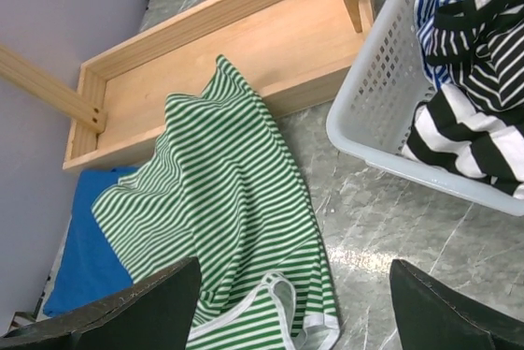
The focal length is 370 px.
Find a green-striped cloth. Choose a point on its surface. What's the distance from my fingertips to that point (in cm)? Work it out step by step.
Where the fingertips would meet: pixel (293, 268), depth ≈ 14.9 cm
Green-striped cloth: pixel (220, 196), depth ≈ 51.1 cm
Forward = object depth - fingertip depth = 51.1 - 14.9 = 36.2 cm
Right of the fingertips ≈ -11.3 cm
Down from the fingertips ≈ -5.6 cm
Distance = √(forward² + right² + down²) = √(36.2² + (-11.3)² + (-5.6)²) = 38.3 cm
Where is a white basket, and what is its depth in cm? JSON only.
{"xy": [385, 84], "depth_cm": 41.5}
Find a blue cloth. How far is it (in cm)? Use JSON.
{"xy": [92, 273], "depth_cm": 56.5}
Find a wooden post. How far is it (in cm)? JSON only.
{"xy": [17, 69], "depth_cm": 56.8}
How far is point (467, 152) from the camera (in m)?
0.324
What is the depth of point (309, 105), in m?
0.520
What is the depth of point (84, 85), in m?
0.704
